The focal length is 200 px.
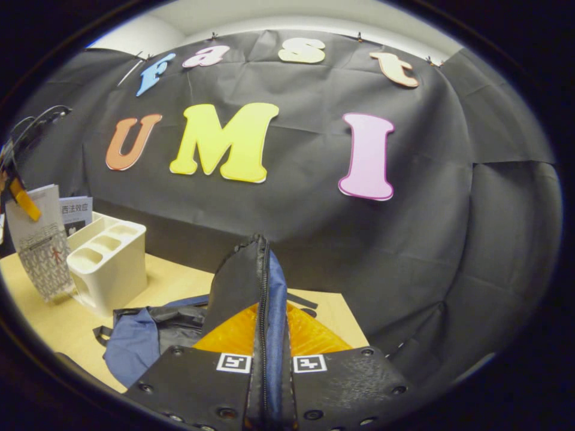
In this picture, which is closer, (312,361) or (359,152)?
(312,361)

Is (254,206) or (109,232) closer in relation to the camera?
(109,232)

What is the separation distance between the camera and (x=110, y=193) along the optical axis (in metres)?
0.592

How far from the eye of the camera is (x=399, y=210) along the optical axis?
53.0 cm

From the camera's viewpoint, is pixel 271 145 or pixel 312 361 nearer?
pixel 312 361

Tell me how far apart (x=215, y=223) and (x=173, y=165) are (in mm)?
296

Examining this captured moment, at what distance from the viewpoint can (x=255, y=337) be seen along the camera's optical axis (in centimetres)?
8.2

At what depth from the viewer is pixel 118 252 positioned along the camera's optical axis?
11.15 inches

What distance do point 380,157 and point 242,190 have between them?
42.1 cm

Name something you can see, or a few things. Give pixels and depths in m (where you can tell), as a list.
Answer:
- white book (42,248)
- bookshelf (109,263): 0.250 m

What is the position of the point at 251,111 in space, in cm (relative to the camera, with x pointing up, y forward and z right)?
(39.8, 56.8, -11.0)

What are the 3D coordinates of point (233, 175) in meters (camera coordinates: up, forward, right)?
(0.142, 0.579, -0.163)

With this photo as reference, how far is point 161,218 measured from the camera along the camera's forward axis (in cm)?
58.9

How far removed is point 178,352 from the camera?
0.052 meters

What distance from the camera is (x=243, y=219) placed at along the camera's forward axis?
1.883 feet

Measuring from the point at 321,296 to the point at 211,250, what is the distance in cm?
40.1

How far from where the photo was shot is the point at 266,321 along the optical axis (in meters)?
0.099

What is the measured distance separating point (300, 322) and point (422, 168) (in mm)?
639
